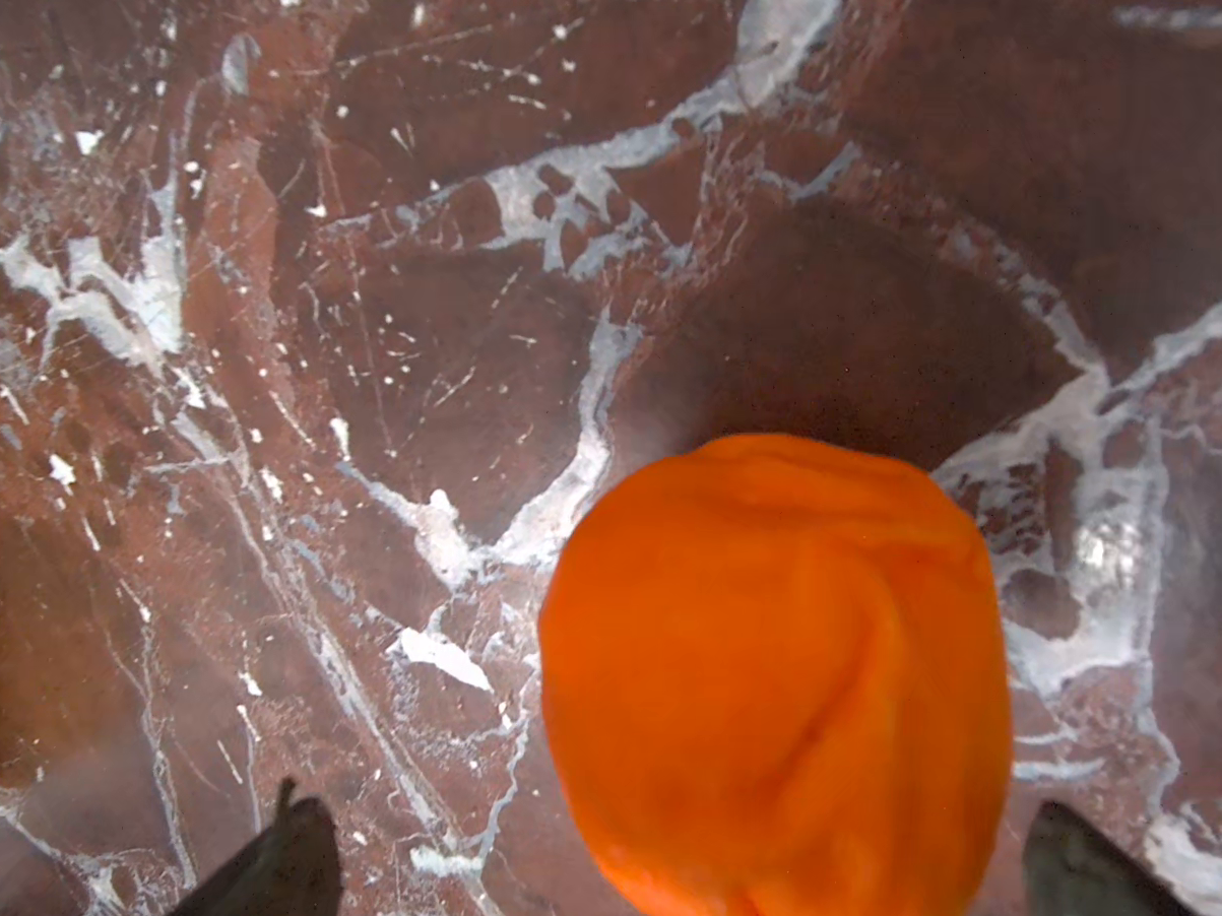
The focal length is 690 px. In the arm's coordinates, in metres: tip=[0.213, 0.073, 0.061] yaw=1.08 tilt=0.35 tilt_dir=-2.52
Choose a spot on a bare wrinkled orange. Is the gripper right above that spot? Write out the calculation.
Bare wrinkled orange: at (773, 665)
Going straight down, the gripper lands at: (678, 829)
Error right in the picture ≈ 0.013 m
Error up in the picture ≈ 0.029 m
Picture right, in the arm's axes = (cos(yaw), sin(yaw)) = (cos(1.08), sin(1.08)) = (0.471, 0.882)
Picture up, in the arm's axes = (-sin(yaw), cos(yaw)) = (-0.882, 0.471)
Move = error right * picture right + error up * picture up = 0.013 * (0.471, 0.882) + 0.029 * (-0.882, 0.471) = (-0.019, 0.025) m
Goal = tip + move = (0.213, 0.073) + (-0.019, 0.025) = (0.194, 0.098) m
Length of the move = sqrt((-0.019)^2 + 0.025^2) = 0.031 m
Lined up (within 0.02 m)? 0.031 >= 0.02, so no
